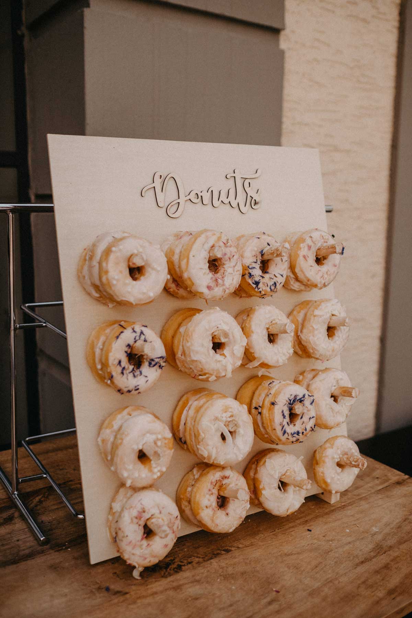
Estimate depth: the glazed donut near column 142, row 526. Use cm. 85.2
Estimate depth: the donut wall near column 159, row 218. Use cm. 93.2
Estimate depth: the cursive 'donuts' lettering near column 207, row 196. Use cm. 97.1
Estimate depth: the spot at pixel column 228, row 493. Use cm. 89.8
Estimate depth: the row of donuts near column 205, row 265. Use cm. 88.5
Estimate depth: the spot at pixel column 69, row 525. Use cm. 96.3
